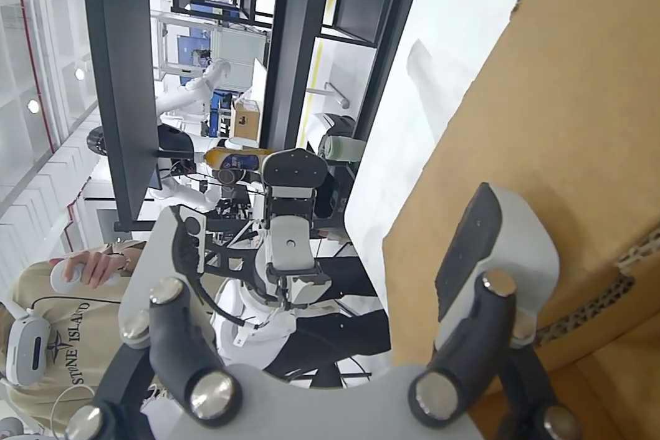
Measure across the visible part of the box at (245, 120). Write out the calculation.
Real size ≈ 23.4 cm
Endpoints: (244, 137), (247, 99)
Size in the image = √((247 − 244)² + (137 − 99)²) = 38 px
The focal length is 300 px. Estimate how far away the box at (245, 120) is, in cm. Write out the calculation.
Depth = focal length × real size / size in the image = 300 × 23.4 / 38 = 184.7 cm
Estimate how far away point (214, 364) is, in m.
0.068
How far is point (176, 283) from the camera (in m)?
0.081
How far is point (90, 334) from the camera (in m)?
0.718
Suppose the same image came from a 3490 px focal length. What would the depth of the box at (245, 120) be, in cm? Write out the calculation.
Depth = focal length × real size / size in the image = 3490 × 23.4 / 38 = 2149.1 cm
